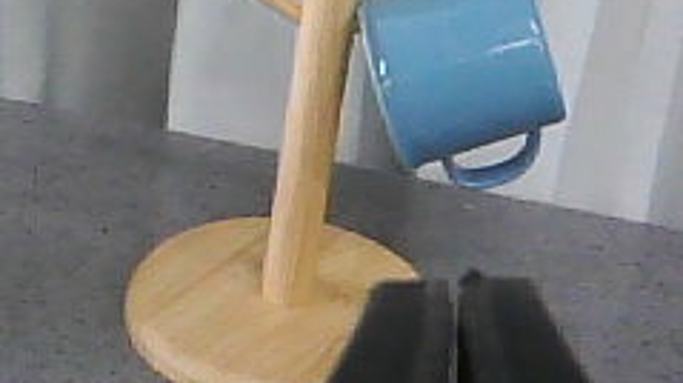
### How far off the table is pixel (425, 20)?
Its height is 0.148 m.

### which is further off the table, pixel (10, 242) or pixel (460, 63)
It's pixel (460, 63).

